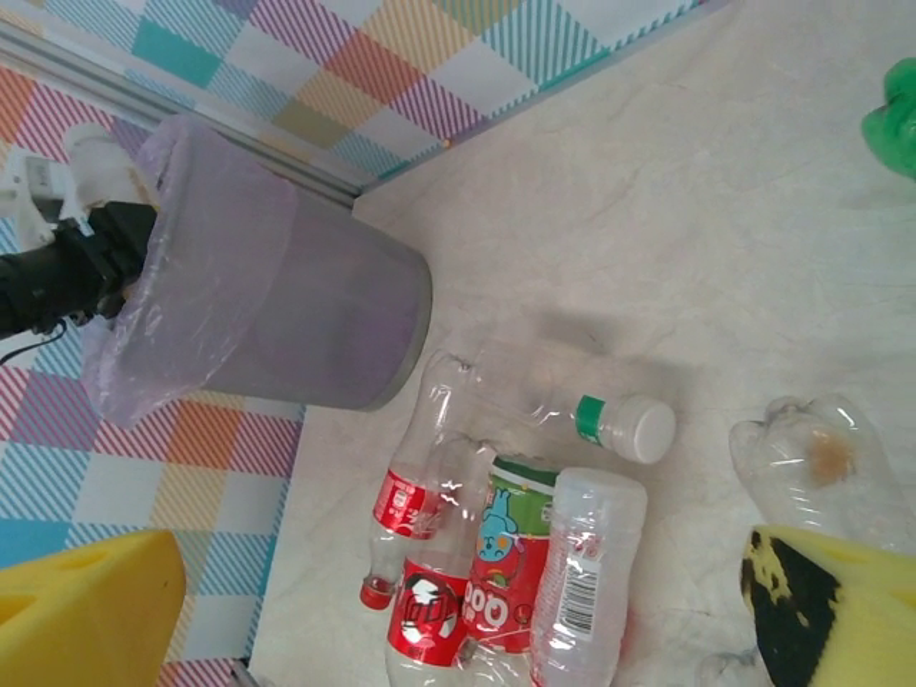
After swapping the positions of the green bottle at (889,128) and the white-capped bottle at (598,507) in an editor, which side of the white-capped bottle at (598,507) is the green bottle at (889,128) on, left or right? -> Left.
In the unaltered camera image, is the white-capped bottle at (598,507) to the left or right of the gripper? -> Right.
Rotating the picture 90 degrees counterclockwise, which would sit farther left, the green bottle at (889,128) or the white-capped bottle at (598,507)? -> The green bottle.
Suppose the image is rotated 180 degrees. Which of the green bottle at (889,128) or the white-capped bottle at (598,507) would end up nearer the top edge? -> The white-capped bottle.
